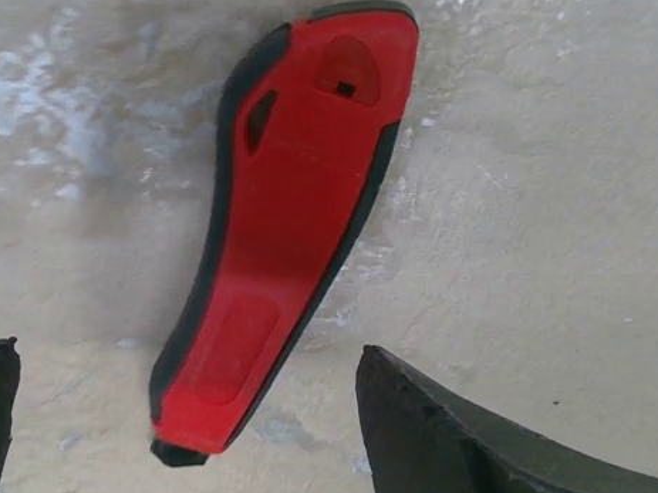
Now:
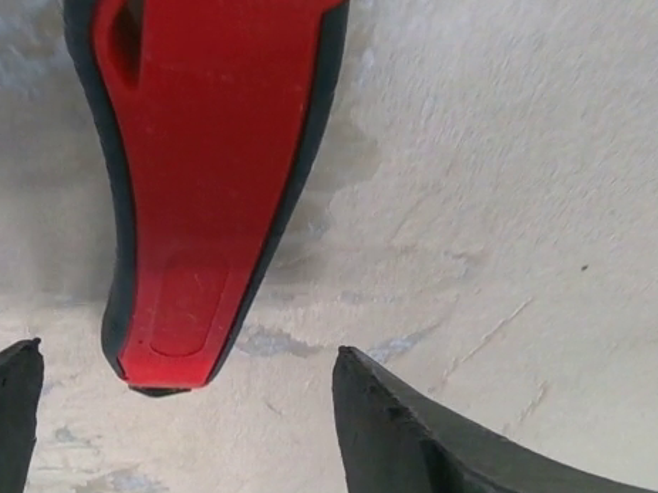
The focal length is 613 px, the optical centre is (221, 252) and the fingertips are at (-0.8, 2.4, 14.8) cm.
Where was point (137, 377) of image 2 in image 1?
[169, 423]
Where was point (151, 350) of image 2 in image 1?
[192, 391]
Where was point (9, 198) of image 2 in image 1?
[115, 240]
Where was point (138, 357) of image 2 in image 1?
[179, 397]
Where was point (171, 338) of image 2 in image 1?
[212, 382]
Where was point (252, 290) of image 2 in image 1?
[290, 343]
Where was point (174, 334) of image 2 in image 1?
[216, 378]
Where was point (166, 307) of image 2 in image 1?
[218, 347]
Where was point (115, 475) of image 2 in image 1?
out of view
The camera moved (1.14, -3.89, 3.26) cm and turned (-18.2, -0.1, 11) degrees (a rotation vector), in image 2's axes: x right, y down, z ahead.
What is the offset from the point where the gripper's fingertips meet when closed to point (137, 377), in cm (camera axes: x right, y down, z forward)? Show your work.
Same point in image 1: (169, 423)
Lens distortion: small
Without the rotation = (169, 423) rotated by (18.2, 0.1, -11) degrees = (186, 232)
Disparity in y = 232 - 377 = -145 px
Pixels from centre = 232 - 252 = -20 px
Depth = (focal length * move down - pixels from centre * move ahead) / disparity = (613 * (-3.89) - (-20) * 3.26) / (-145) = (-2384.57 - (-65.2)) / (-145) = -2319.37 / (-145) = 16.0 cm
Right of the camera = (x - centre x) * depth / focal length = (137 - 221) * 16.0 / 613 = -2.2 cm
Down from the camera = (y - centre y) * depth / focal length = (377 - 252) * 16.0 / 613 = 3.3 cm
From the fingertips = (right, down, depth) - fingertips = (-2.2, 3.3, 16.0) - (-0.8, 2.4, 14.8) = (-1.4, 0.9, 1.2) cm
Between the fingers? maybe
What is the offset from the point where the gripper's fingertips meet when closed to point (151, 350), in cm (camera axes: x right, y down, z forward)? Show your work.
Same point in image 1: (192, 391)
Lens distortion: small
Without the rotation = (192, 391) rotated by (18.2, 0.1, -11) degrees = (202, 198)
Disparity in y = 198 - 350 = -152 px
Pixels from centre = 198 - 252 = -54 px
Depth = (focal length * move down - pixels from centre * move ahead) / disparity = (613 * (-3.89) - (-54) * 3.26) / (-152) = (-2384.57 - (-176.04)) / (-152) = -2208.53 / (-152) = 14.5 cm
Right of the camera = (x - centre x) * depth / focal length = (151 - 221) * 14.5 / 613 = -1.7 cm
Down from the camera = (y - centre y) * depth / focal length = (350 - 252) * 14.5 / 613 = 2.3 cm
From the fingertips = (right, down, depth) - fingertips = (-1.7, 2.3, 14.5) - (-0.8, 2.4, 14.8) = (-0.9, -0.1, -0.3) cm
Between the fingers? yes
